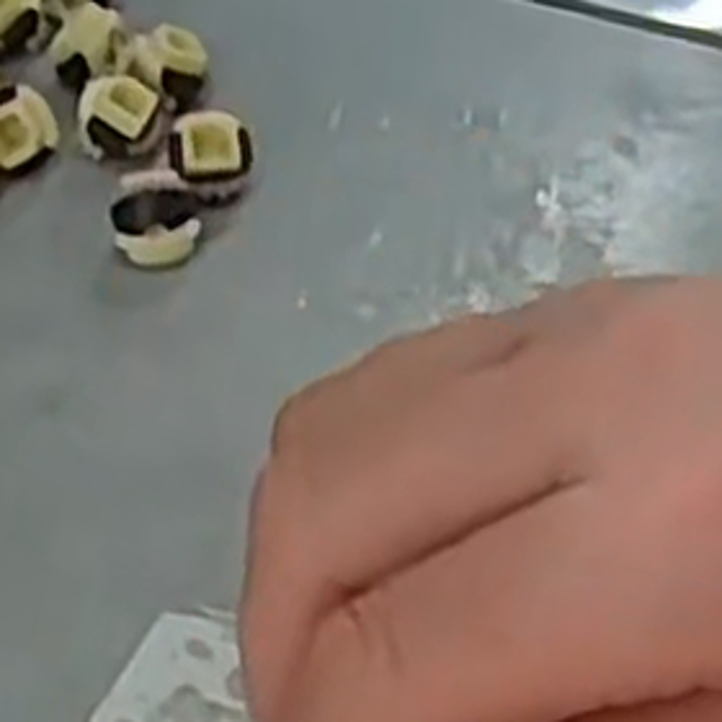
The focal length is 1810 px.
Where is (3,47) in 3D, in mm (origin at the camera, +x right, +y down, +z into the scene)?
(-75, -66, 379)

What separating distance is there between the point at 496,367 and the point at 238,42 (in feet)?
0.644

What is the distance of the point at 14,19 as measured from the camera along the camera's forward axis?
378 mm

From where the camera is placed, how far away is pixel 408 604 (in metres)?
0.210

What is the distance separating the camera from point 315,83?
390mm

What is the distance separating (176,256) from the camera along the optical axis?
338mm

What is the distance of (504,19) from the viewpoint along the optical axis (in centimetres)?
40.6

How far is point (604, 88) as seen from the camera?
38.7 cm

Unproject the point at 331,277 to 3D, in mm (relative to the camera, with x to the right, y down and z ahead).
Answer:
(-6, -16, 342)

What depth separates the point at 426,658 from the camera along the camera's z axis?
0.670 feet

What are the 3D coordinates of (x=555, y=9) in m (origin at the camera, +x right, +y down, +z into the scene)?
(0.042, -0.077, 0.405)

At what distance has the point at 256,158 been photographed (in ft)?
1.193

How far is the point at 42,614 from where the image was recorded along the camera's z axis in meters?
0.283
